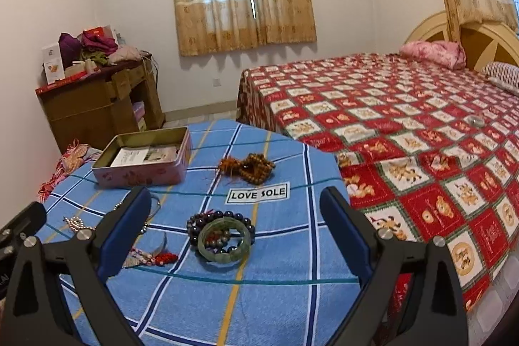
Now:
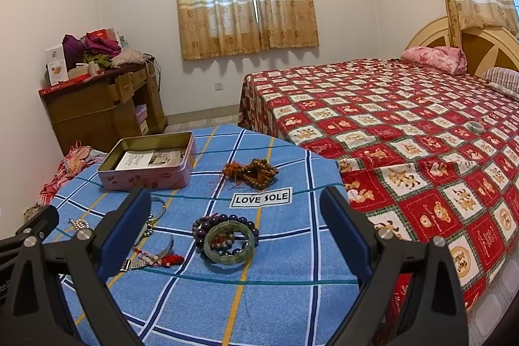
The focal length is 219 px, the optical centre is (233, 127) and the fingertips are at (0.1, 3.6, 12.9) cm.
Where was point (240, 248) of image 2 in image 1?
[236, 246]
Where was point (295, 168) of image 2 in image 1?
[292, 162]
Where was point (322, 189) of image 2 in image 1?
[321, 186]
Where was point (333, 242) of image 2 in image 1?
[333, 241]
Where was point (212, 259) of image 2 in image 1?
[206, 257]
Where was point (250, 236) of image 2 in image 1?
[246, 234]
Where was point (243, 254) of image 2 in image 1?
[238, 252]
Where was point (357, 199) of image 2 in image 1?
[357, 194]
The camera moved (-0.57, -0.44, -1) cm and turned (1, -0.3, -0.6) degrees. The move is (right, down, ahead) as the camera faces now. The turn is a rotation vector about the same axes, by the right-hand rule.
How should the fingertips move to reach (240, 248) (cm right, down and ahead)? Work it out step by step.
Match in image 1: (236, 246)
Lens distortion: too large to triangulate
Estimated depth ≈ 24.7 cm
Right of the camera ≈ 0.9 cm
Down from the camera ≈ 15.4 cm
From the fingertips = (right, down, depth) - fingertips = (0.9, 15.4, 24.7) - (0.1, 3.6, 12.9) = (0.8, 11.8, 11.8) cm
Between the fingers? no
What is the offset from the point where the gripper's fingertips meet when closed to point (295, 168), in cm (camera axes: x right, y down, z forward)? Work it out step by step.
Match in image 1: (292, 162)
Lens distortion: small
Without the rotation = (292, 162) rotated by (-1, 0.3, 0.6) degrees = (293, 167)
Parallax in x = 293 - 295 = -2 px, too small to triangulate
Estimated depth ≈ 36.5 cm
Right of the camera ≈ 10.8 cm
Down from the camera ≈ 7.1 cm
From the fingertips = (right, down, depth) - fingertips = (10.8, 7.1, 36.5) - (0.1, 3.6, 12.9) = (10.7, 3.5, 23.6) cm
Between the fingers? no
